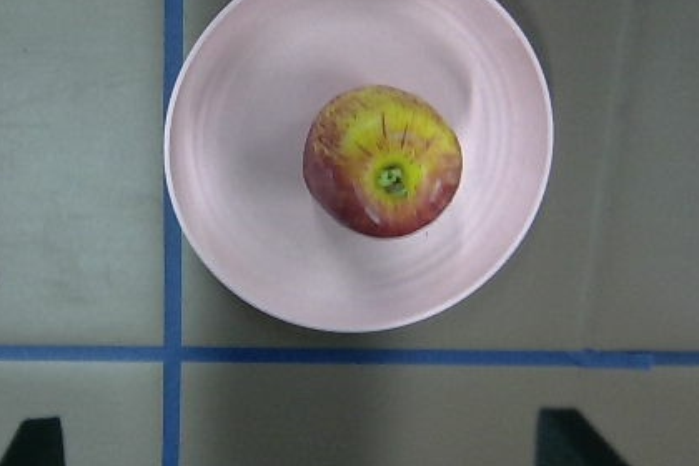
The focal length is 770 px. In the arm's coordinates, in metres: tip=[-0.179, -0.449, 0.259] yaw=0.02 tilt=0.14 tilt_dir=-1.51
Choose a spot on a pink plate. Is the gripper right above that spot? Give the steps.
Pink plate: at (338, 22)
Where the gripper would land: (254, 144)
Error right in the image ≈ 0.043 m
Error up in the image ≈ 0.064 m
Image right, in the arm's axes = (cos(yaw), sin(yaw)) = (cos(0.02), sin(0.02)) = (1.000, 0.020)
Image up, in the arm's axes = (-sin(yaw), cos(yaw)) = (-0.020, 1.000)
Move = error right × image right + error up × image up = 0.043 × (1.000, 0.020) + 0.064 × (-0.020, 1.000) = (0.042, 0.065) m
New position = tip + move = (-0.179, -0.449) + (0.042, 0.065) = (-0.137, -0.384) m
Length of the move = √(0.042² + 0.065²) = 0.077 m
Lined up (within 0.02 m)? 0.077 ≥ 0.02, so no
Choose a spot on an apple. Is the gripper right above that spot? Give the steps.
Apple: at (383, 155)
Where the gripper would land: (254, 144)
Error right in the image ≈ 0.055 m
Error up in the image ≈ 0.011 m
Image right, in the arm's axes = (cos(yaw), sin(yaw)) = (cos(0.02), sin(0.02)) = (1.000, 0.020)
Image up, in the arm's axes = (-sin(yaw), cos(yaw)) = (-0.020, 1.000)
Move = error right × image right + error up × image up = 0.055 × (1.000, 0.020) + 0.011 × (-0.020, 1.000) = (0.055, 0.012) m
New position = tip + move = (-0.179, -0.449) + (0.055, 0.012) = (-0.124, -0.437) m
Length of the move = √(0.055² + 0.012²) = 0.056 m
Lined up (within 0.02 m)? 0.056 ≥ 0.02, so no
